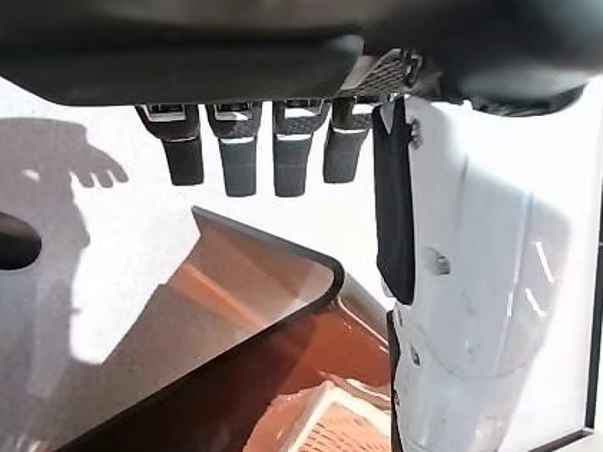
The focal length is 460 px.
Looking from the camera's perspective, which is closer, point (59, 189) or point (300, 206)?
point (59, 189)

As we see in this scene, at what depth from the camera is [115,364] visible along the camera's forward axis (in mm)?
583

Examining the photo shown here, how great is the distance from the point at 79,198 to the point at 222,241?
0.680ft

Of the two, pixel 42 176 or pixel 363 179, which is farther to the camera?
pixel 363 179

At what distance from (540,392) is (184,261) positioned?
3.860 feet

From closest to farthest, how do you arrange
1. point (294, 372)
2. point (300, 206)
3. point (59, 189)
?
point (294, 372), point (59, 189), point (300, 206)

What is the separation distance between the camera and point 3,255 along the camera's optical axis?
47.0 centimetres

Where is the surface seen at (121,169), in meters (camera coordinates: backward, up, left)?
(-0.576, 0.072, 0.230)

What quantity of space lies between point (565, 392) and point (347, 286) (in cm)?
141.2

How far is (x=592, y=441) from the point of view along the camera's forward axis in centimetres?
143.9

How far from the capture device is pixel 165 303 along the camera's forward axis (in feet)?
2.044

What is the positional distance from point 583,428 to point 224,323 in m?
1.396

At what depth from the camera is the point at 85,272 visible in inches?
21.85

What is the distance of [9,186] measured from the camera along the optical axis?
49.8 cm

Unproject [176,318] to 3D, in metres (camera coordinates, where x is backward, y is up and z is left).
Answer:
(-0.635, -0.129, 0.174)

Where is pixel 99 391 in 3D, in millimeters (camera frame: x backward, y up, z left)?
(-572, -210, 256)

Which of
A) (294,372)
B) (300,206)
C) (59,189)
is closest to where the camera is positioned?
(294,372)

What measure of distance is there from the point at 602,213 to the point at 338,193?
3.536 feet

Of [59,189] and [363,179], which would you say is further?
[363,179]

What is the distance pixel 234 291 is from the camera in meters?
0.691

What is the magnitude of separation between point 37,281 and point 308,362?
0.345 metres

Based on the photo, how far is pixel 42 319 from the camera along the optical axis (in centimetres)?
52.6

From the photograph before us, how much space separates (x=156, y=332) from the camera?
2.024ft
